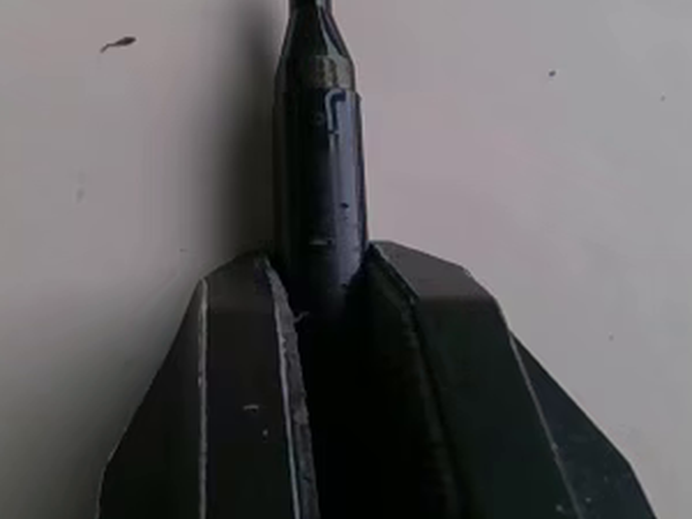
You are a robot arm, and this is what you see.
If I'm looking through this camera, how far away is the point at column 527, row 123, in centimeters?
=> 12.0 cm.
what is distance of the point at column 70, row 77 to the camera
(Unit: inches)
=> 4.1 in.
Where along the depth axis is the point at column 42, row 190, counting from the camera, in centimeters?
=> 9.8 cm.
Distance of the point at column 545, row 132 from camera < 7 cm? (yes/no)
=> No.
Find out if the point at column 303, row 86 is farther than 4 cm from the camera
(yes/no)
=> Yes.
